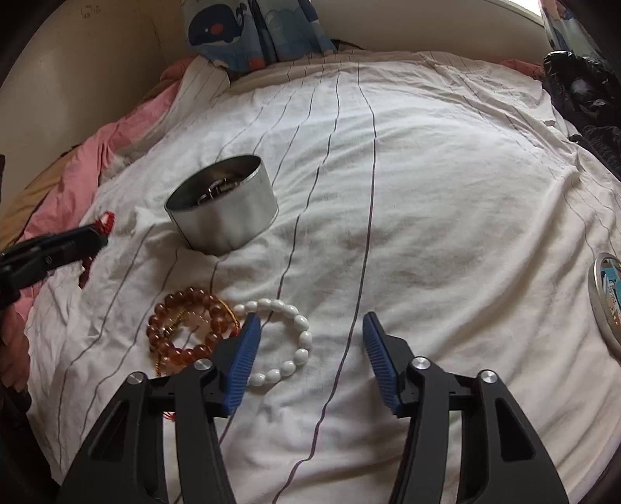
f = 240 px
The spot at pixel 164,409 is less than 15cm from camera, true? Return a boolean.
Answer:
true
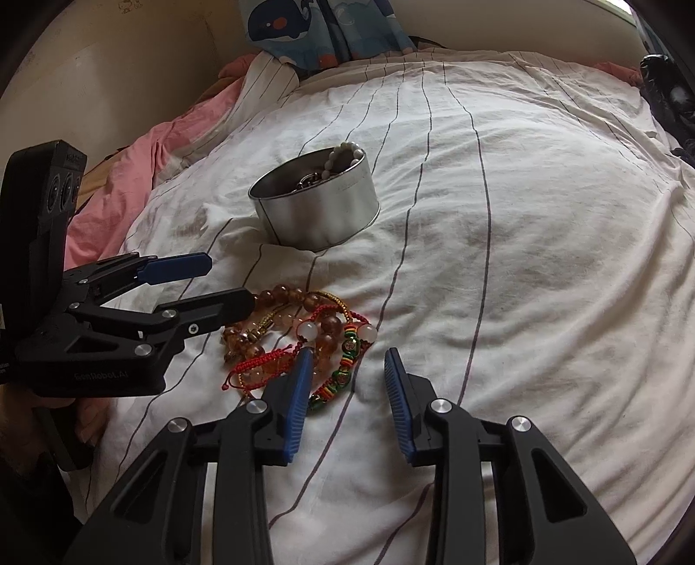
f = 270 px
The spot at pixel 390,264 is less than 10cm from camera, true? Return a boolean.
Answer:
false
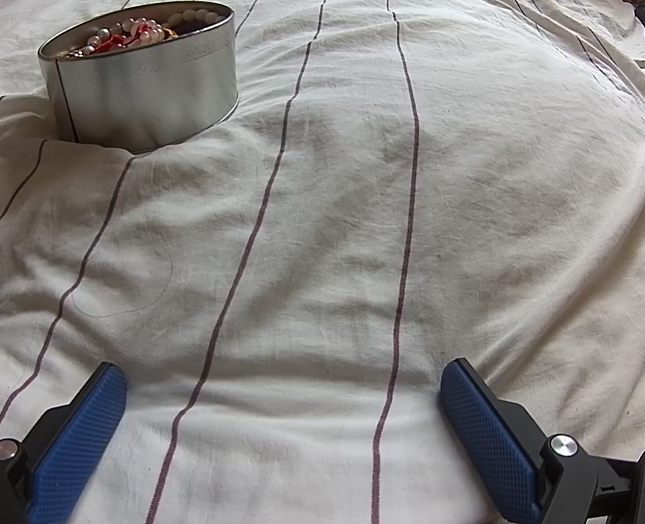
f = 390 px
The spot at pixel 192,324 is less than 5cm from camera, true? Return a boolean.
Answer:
false
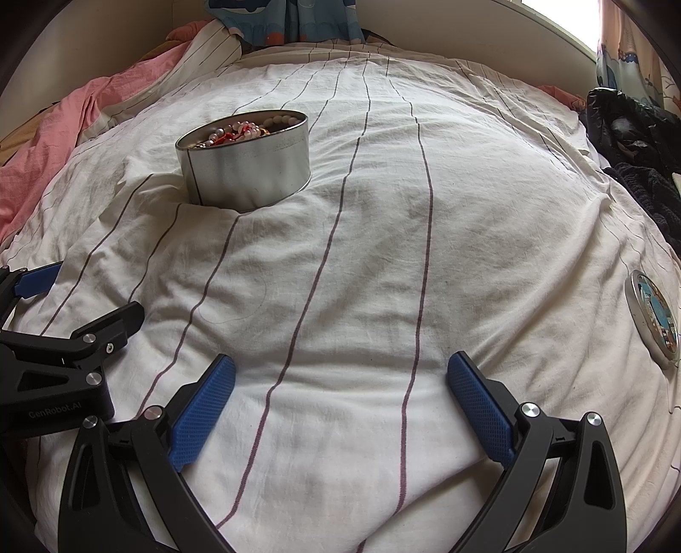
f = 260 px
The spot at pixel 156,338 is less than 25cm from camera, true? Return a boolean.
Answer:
true
